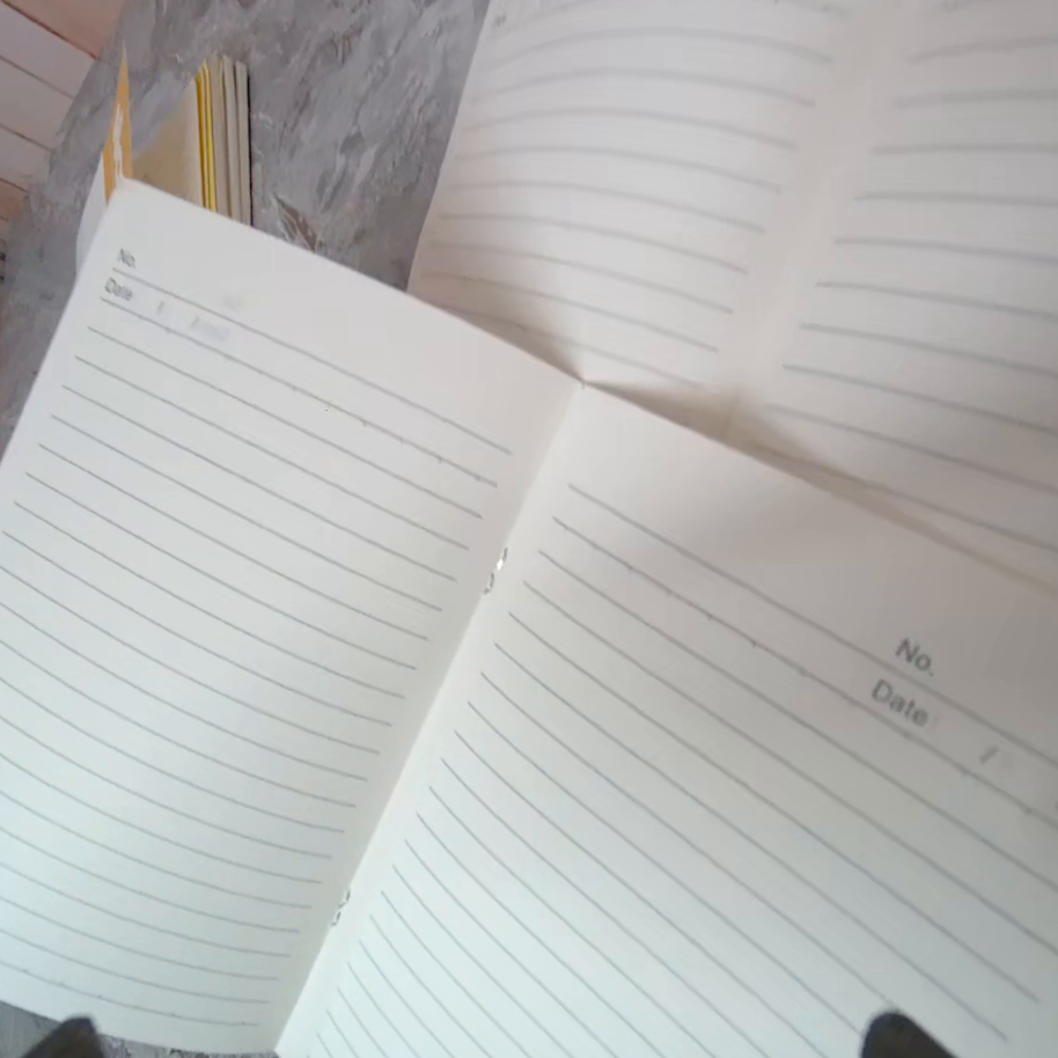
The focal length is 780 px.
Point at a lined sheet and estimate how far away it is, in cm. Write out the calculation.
Location: (259, 483)
Edges: (34, 1010), (350, 275)
Span in pixels = √((350 - 34)² + (1010 - 275)²) = 800 px
Real span ≈ 20.5 cm
Distance from the camera = focal length × real span / span in pixels = 780 × 20.5 / 800 = 20.0 cm
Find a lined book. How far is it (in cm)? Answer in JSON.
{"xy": [491, 743], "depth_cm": 21.9}
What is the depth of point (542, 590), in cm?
21.1
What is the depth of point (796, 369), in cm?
16.9
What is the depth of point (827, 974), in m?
0.155
